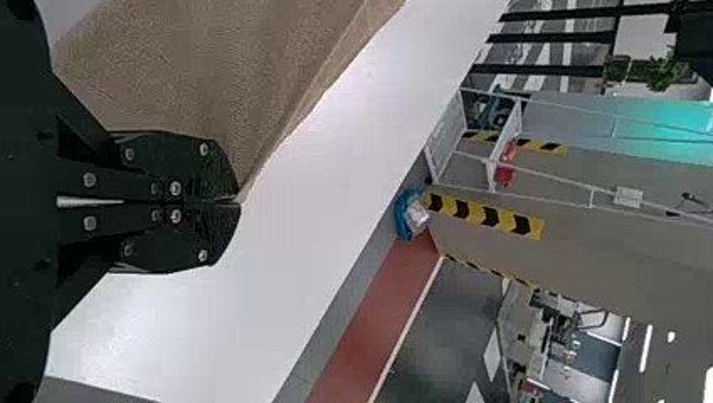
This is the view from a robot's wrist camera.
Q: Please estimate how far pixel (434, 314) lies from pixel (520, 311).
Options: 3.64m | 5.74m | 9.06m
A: 3.64m
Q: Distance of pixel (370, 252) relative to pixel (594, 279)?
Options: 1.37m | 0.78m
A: 1.37m
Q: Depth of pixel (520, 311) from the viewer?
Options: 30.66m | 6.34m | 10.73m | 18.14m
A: 6.34m
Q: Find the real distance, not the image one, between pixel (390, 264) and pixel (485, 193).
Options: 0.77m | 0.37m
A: 0.77m
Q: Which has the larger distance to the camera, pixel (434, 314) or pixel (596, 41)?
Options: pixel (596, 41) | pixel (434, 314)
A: pixel (434, 314)
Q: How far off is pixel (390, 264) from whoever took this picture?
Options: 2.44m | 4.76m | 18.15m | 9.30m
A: 2.44m
